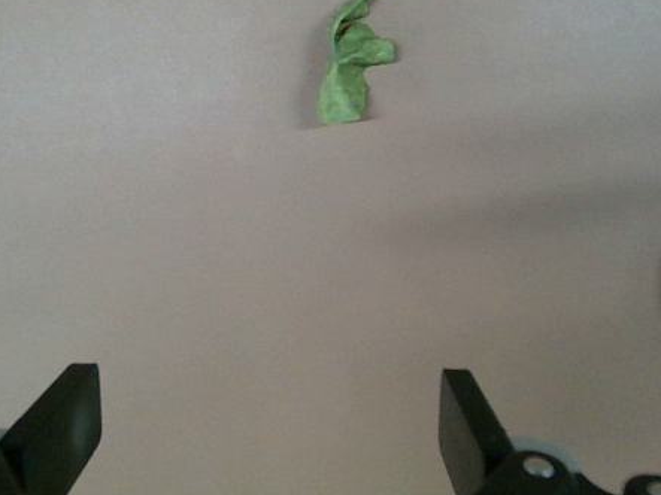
To center on the wrinkled green lettuce, the arm must translate right.
Only counting the approach direction, the wrinkled green lettuce is forward of the fingertip plane by 15.3 inches.
As shown by the wrist cam, the gripper reaches the wrinkled green lettuce in aim by moving up.
